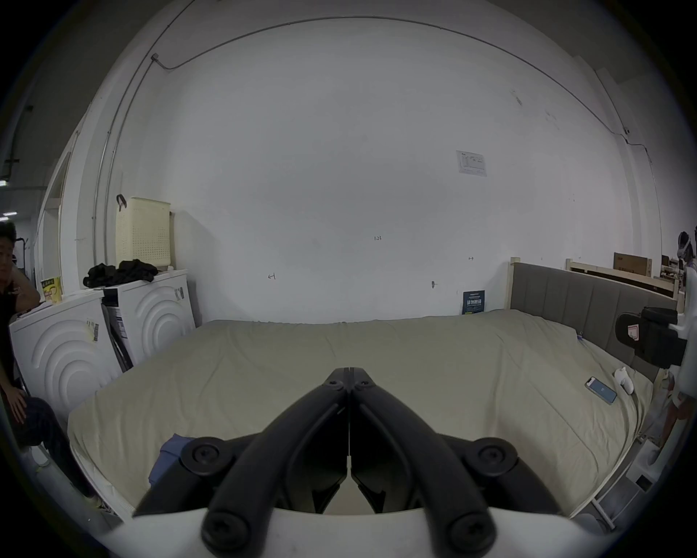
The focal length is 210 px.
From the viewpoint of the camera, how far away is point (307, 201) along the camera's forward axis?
1.137 meters

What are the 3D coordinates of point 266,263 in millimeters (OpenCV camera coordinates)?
(-501, -97, 1196)

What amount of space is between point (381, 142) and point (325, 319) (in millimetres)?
1139

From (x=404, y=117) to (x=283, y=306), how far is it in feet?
4.727

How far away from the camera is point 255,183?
3.667 feet

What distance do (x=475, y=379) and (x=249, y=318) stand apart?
1282 mm

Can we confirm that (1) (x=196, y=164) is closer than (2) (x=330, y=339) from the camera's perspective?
No

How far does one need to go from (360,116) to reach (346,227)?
745 millimetres

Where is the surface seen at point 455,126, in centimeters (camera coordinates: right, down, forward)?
(72.7, -104.3, 102.3)

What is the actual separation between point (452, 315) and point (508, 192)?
96.9cm

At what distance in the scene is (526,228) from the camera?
1.119m

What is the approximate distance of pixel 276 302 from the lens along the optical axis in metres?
1.231

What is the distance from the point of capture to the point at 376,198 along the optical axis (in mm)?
1129

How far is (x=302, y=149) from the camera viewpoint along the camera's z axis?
42.60 inches

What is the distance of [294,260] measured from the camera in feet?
3.909

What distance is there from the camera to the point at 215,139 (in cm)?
105.6

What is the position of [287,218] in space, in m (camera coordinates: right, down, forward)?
(-0.360, -0.365, 1.153)

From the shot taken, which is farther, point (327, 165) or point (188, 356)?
point (327, 165)

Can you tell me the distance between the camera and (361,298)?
1.220m

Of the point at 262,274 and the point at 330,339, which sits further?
the point at 262,274

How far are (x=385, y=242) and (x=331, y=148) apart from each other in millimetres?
657
